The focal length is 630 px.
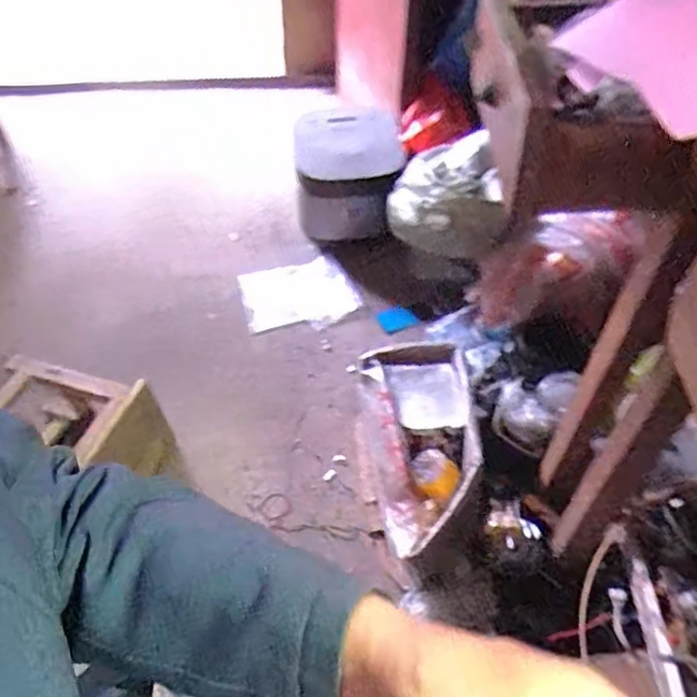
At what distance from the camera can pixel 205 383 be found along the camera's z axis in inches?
53.01

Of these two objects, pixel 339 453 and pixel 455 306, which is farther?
pixel 455 306

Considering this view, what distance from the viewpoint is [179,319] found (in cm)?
146.5

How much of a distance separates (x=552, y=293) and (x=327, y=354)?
1.557 ft

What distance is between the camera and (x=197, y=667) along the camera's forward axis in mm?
310

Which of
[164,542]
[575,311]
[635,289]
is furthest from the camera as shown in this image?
[575,311]

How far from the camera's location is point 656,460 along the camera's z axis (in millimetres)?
806

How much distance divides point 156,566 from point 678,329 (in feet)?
1.524

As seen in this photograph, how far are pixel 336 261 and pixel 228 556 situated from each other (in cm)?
123.6

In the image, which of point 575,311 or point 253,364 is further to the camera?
point 253,364

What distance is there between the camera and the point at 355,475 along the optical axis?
3.762ft

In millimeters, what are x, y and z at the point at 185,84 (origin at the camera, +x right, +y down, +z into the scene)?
(-475, -770, 1824)

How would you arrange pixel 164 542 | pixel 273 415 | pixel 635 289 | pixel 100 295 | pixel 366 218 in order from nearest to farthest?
pixel 164 542, pixel 635 289, pixel 273 415, pixel 366 218, pixel 100 295

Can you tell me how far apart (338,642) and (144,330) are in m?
1.379

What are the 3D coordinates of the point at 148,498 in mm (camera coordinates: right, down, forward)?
(-113, 85, 355)

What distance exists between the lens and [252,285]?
1452 millimetres

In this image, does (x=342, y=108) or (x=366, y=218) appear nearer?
(x=366, y=218)

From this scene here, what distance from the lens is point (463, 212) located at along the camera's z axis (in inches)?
45.48

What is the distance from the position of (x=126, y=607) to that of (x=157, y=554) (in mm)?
30

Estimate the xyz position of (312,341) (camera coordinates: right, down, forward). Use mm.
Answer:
(-78, -15, 1359)

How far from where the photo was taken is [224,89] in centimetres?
189.1

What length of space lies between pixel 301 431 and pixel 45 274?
871mm

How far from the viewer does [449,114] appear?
159.5cm
